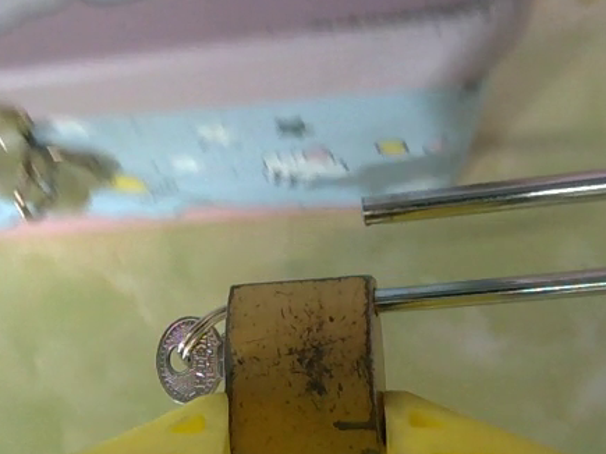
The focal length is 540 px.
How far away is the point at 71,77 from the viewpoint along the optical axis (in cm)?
6.8

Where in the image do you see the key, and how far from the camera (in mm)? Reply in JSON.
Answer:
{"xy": [191, 358], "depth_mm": 104}

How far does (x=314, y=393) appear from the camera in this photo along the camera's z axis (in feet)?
0.284

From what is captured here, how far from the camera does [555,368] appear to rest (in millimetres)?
118

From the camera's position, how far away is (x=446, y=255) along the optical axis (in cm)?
12.8

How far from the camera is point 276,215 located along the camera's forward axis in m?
0.137

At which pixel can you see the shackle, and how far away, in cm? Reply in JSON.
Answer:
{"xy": [545, 188], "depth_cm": 9.1}

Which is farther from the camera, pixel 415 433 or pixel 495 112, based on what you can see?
pixel 495 112

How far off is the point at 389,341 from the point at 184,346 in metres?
0.047

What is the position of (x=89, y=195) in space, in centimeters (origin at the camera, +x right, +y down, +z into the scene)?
(-4.5, -0.7, 11.3)

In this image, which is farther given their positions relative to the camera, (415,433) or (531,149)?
(531,149)

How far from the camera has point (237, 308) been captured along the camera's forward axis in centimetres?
9.3

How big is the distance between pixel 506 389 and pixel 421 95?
72 millimetres

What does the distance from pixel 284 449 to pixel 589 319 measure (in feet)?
0.246

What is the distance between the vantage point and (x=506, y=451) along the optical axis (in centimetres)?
7.1

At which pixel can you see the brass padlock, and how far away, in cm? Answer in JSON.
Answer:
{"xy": [305, 358], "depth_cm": 8.9}

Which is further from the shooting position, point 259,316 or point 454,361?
point 454,361

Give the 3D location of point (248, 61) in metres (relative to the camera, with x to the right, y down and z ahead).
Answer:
(-0.007, -0.021, 0.068)

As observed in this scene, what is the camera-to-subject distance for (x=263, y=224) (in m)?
0.137

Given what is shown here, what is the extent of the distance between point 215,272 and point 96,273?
0.106 feet
